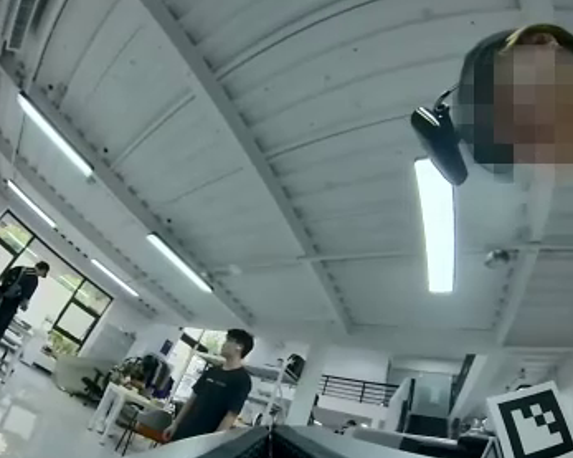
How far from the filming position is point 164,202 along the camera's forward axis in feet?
9.906

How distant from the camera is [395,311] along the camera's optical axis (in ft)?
10.000

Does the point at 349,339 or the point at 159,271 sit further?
the point at 159,271

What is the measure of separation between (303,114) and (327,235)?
120.0 centimetres

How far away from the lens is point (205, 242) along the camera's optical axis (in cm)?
333.2

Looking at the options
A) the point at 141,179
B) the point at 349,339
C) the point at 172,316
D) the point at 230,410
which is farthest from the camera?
the point at 172,316

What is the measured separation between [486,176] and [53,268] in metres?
6.916

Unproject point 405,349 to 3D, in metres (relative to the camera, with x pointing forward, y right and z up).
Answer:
(2.949, 1.657, -1.555)

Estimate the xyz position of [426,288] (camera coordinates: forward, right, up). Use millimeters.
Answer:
(2597, 1605, -604)

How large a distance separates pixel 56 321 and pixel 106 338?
1142 mm

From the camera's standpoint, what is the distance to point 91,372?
3778mm

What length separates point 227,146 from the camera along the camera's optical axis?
7.461 ft

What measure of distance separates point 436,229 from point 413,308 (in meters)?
1.723

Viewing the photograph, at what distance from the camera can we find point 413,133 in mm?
1712

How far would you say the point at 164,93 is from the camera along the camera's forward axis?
205.1 centimetres

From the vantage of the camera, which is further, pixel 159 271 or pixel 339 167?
pixel 159 271

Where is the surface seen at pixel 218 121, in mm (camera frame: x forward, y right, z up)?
(1878, -494, 827)

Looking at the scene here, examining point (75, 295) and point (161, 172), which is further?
point (75, 295)

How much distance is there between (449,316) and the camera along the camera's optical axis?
2750 mm

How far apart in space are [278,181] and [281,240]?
2.553 feet

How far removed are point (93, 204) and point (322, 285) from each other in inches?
148.15

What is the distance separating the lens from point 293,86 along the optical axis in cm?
178.3

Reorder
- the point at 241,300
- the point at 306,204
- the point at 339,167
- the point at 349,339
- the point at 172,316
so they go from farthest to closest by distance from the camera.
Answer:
the point at 172,316
the point at 241,300
the point at 349,339
the point at 306,204
the point at 339,167
